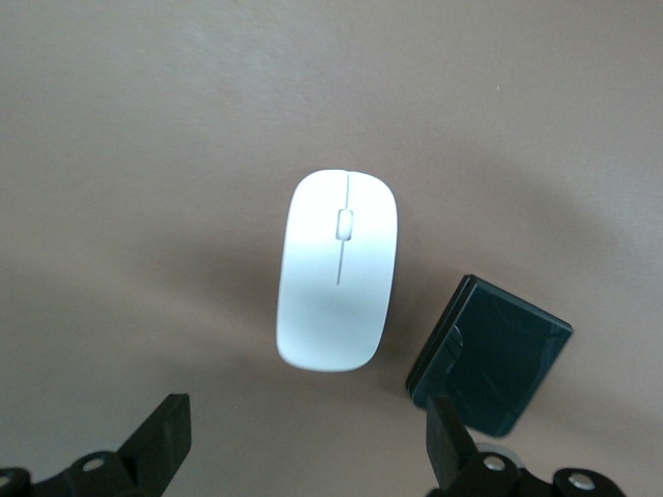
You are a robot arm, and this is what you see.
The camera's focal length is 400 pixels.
Operator: Would it be wrong to say the phone @ [489, 354] is in the right half of the picture?
(A) no
(B) yes
Robot: A
Operator: If a scanner bar swept this photo starting at its right side, which would it pass over later, the phone @ [489, 354] or the mouse @ [339, 269]?
(A) the phone
(B) the mouse
Robot: B
